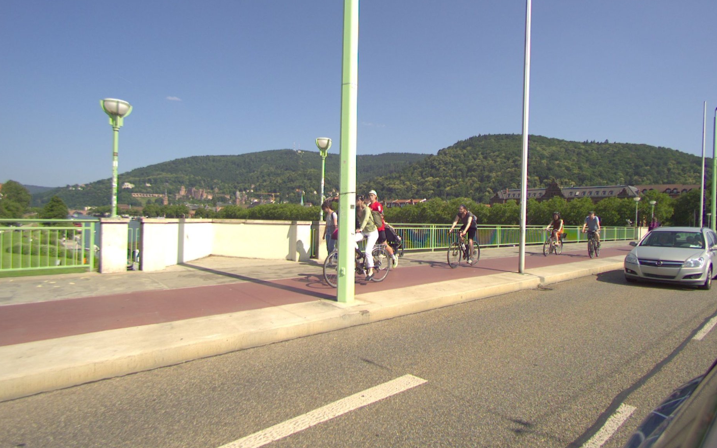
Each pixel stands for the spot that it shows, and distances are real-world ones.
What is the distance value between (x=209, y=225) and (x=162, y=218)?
2482 millimetres

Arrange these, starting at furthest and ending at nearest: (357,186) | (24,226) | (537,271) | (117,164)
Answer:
(537,271) → (117,164) → (24,226) → (357,186)

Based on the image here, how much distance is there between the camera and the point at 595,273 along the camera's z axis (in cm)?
1182

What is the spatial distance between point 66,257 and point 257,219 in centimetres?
453

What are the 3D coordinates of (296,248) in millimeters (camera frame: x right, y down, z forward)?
(-1729, 664, 10808)

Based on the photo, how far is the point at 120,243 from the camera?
7982mm

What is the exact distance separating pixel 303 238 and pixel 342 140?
5147 mm

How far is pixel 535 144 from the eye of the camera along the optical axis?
10.4 meters

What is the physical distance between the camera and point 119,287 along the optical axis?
21.4ft

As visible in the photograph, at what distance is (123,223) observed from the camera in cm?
800

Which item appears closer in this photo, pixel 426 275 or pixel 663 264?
pixel 426 275

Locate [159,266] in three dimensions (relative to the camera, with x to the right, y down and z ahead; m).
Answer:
(-4.38, 0.89, 8.48)

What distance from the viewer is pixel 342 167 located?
6208 millimetres

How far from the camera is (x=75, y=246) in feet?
25.1

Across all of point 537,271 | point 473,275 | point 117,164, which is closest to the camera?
point 117,164

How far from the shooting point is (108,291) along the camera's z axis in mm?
6201

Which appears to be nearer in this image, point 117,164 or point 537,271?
point 117,164

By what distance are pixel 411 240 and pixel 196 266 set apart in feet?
25.4

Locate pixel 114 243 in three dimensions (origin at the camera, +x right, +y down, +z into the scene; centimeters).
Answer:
(-503, 39, 790)

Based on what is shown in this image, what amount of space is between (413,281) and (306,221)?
13.2 ft

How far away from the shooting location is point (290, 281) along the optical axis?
7.70 meters

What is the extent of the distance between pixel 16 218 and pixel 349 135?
6417 millimetres

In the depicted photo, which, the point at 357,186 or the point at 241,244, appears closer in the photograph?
the point at 357,186
